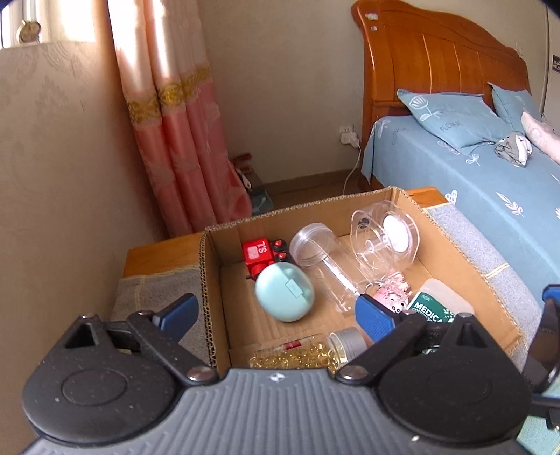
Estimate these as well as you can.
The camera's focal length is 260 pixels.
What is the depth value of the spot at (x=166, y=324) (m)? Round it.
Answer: 0.10 m.
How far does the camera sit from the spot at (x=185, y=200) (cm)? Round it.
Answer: 57 cm.
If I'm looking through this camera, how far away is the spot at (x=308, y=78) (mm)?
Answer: 1050 mm.
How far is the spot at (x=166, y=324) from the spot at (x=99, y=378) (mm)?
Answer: 52 mm.
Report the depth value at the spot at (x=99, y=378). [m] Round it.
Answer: 0.05 m.
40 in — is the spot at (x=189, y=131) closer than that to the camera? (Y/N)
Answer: Y.
